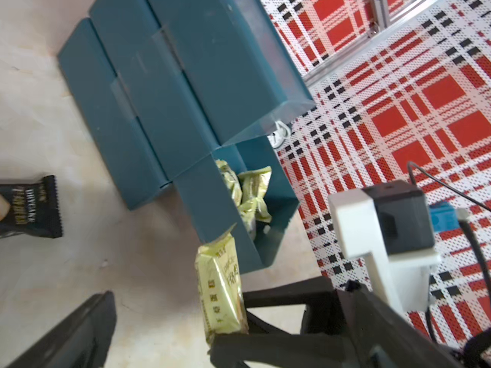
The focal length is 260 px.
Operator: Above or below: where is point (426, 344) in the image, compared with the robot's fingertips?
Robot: Below.
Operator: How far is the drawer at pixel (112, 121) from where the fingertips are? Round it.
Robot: About 0.26 m.
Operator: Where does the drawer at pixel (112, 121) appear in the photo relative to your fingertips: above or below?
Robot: Above.
